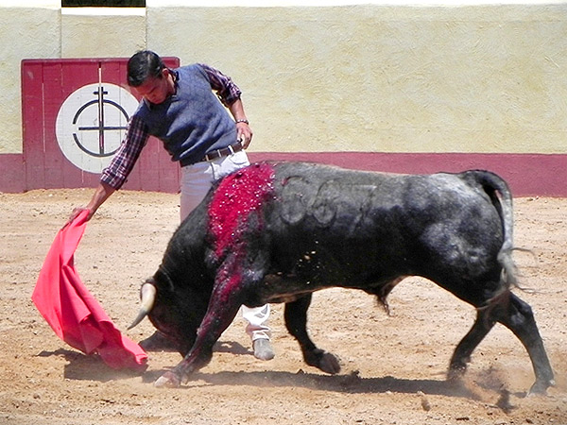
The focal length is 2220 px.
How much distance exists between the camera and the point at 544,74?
23.2m

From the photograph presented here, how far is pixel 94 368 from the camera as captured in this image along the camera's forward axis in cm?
1219

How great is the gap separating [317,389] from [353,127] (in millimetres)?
12673

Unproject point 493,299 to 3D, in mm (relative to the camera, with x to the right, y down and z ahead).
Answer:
(981, 408, 10352)

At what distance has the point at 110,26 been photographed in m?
23.8

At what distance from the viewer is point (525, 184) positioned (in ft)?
76.8

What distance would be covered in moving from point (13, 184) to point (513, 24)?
572 centimetres

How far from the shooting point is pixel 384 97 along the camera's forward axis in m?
23.6

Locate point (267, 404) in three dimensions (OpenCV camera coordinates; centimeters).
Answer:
(-7, 90, 1041)

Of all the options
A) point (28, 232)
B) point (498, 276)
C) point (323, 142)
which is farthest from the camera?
point (323, 142)

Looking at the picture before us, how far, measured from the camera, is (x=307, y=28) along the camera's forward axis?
23437 mm

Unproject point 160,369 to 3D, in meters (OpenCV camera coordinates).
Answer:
(-0.68, 0.87, 12.26)

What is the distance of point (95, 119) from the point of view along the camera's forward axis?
942 inches

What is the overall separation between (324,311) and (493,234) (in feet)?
15.0

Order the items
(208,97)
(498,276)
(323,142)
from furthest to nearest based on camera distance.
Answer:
(323,142), (208,97), (498,276)

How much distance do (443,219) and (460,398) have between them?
0.97 metres

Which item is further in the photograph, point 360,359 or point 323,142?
point 323,142

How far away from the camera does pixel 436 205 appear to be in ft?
33.9

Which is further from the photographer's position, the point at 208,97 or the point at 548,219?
the point at 548,219

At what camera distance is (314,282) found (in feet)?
36.3

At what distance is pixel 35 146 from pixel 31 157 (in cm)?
12

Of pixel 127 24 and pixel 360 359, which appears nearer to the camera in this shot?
pixel 360 359

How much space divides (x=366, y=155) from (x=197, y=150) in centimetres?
1154
